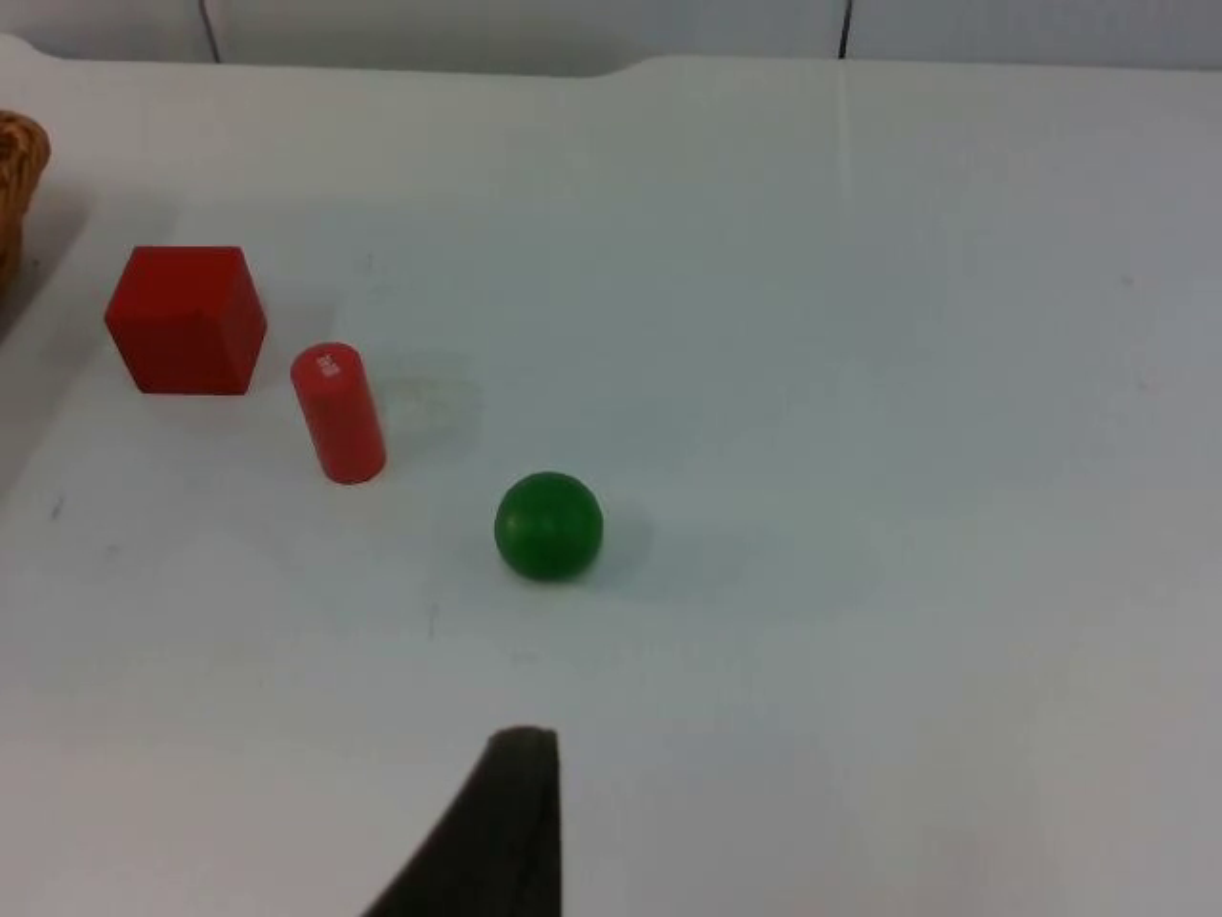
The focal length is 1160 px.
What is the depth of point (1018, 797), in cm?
41.3
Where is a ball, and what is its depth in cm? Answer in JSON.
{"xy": [548, 516], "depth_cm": 45.7}
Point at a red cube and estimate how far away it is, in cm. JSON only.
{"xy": [184, 314], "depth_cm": 51.0}
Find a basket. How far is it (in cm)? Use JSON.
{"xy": [31, 157], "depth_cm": 56.5}
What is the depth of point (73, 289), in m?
0.600
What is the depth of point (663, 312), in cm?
58.4
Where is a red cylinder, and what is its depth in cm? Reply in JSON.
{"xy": [329, 371], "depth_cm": 47.0}
